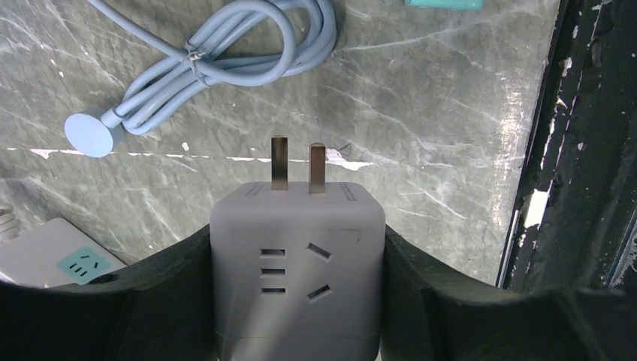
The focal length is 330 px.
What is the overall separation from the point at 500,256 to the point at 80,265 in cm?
38.2

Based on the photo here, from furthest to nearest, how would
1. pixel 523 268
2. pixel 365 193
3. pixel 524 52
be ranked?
pixel 523 268
pixel 524 52
pixel 365 193

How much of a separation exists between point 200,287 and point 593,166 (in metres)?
0.239

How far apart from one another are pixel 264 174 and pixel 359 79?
0.106m

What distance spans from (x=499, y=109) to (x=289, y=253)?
17.6cm

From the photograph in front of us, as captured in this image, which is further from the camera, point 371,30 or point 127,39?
point 127,39

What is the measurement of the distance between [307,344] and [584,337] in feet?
0.285

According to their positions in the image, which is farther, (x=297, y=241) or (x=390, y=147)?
(x=390, y=147)

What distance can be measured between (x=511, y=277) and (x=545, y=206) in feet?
0.209

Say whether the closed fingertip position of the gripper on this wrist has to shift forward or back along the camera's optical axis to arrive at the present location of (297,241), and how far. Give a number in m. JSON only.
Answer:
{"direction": "back", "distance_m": 0.049}

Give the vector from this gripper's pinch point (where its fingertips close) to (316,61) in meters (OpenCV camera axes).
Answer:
(0.005, -0.095, 0.059)

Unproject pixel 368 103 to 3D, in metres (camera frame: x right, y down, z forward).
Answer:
(0.035, -0.054, 0.222)

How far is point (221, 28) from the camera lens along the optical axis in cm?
20.5

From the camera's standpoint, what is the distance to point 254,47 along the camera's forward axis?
225 mm

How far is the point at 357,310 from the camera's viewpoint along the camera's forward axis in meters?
0.104

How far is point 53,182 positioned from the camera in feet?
1.067

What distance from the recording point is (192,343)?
94mm

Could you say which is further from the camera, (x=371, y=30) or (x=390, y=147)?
(x=390, y=147)

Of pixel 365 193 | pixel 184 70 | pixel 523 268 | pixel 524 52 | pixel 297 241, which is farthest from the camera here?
pixel 523 268

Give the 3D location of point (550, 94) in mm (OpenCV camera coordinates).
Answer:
(141, -53, 194)

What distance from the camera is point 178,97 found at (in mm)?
225

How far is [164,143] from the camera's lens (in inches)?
10.81

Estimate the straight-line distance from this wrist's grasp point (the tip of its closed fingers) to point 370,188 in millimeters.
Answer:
110

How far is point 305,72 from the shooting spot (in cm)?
22.3

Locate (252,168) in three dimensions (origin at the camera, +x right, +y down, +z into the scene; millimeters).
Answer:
(-53, -12, 264)

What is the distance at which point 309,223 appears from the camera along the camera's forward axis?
0.100 metres

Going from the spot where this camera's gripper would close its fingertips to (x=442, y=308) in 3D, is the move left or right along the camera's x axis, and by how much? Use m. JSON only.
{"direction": "right", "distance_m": 0.031}
